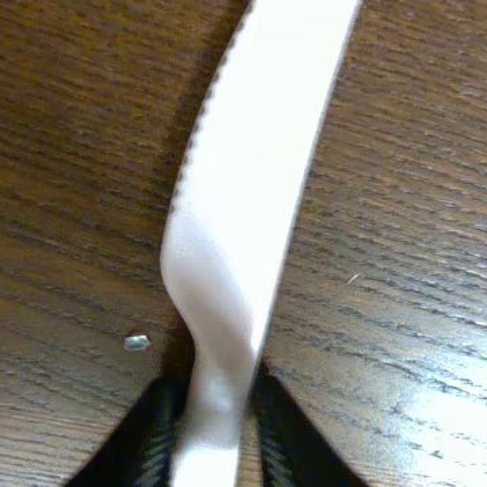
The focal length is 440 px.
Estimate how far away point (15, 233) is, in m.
0.086
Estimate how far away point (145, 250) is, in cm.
8.7
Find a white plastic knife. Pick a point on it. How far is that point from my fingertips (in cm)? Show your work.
Where the fingertips would meet: pixel (214, 399), depth ≈ 9.5 cm
White plastic knife: pixel (249, 154), depth ≈ 7.8 cm
Forward = object depth − fingertip depth = 7.8 − 9.5 = -1.7 cm
Right of the fingertips ≈ 0.6 cm
Down from the fingertips ≈ -5.0 cm
Total distance = √(forward² + right² + down²) = √((-1.7)² + 0.6² + (-5.0)²) = 5.3 cm
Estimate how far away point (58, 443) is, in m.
0.101
